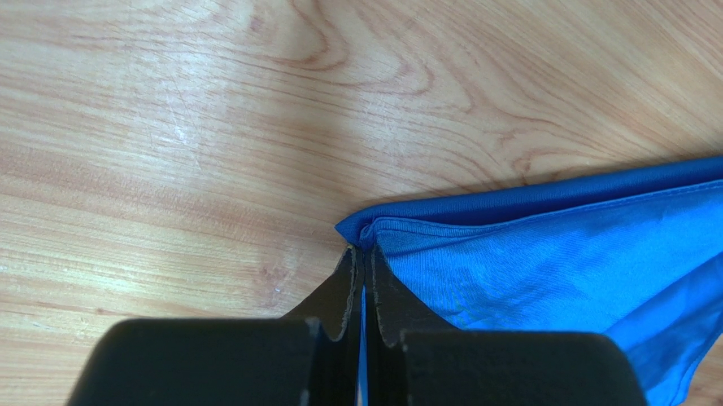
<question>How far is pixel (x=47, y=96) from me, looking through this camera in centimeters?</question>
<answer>10.3</answer>
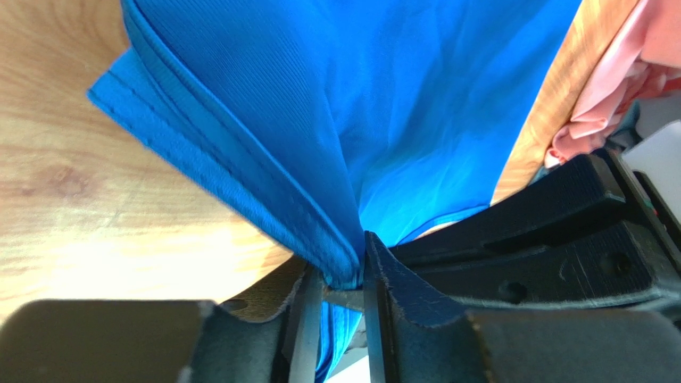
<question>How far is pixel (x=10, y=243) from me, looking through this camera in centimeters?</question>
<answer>9.6</answer>
